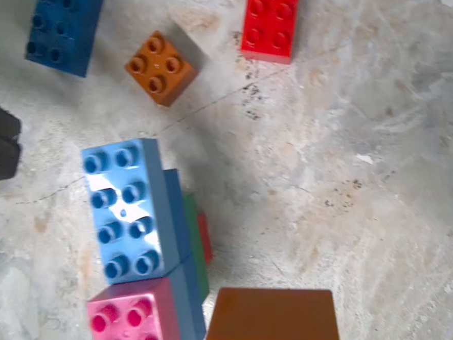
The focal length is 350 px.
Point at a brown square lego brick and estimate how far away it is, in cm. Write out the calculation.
Pixel: (158, 67)
Endpoints: (142, 88), (178, 52)
Apparent span = √((178 - 142)² + (88 - 52)²) = 51 px
Physical span ≈ 3.1 cm
Distance from the camera = focal length · physical span / apparent span = 350 · 3.1 / 51 = 21.3 cm
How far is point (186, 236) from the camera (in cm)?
19.6
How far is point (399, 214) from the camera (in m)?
0.237
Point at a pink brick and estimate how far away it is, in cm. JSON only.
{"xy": [131, 313], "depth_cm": 15.1}
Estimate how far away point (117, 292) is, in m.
0.157
